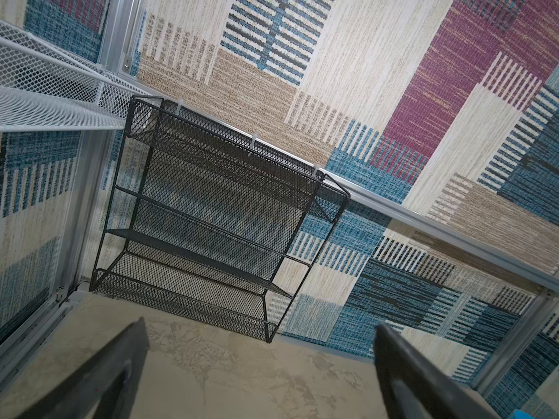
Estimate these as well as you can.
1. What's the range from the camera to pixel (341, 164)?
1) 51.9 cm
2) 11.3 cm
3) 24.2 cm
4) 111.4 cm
1
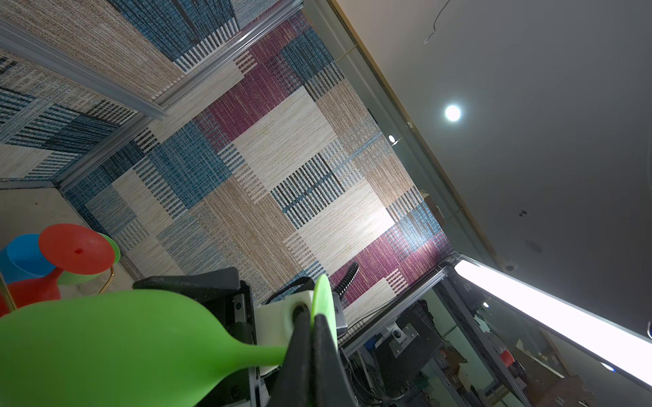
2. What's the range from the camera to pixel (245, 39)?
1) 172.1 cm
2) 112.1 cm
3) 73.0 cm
3
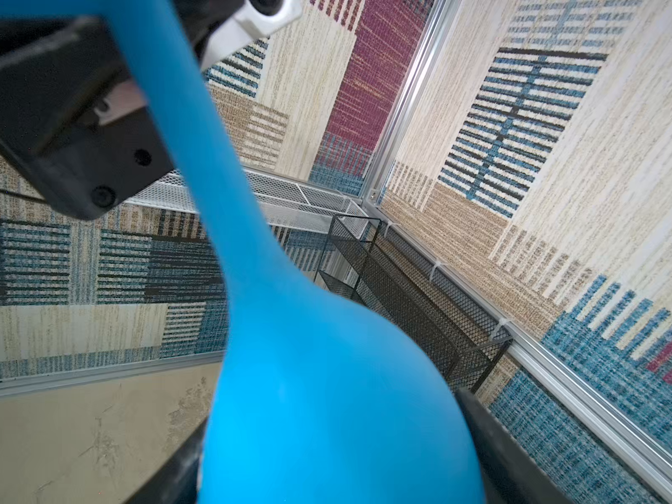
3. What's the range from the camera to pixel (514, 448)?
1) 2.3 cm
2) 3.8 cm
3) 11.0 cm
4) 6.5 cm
4
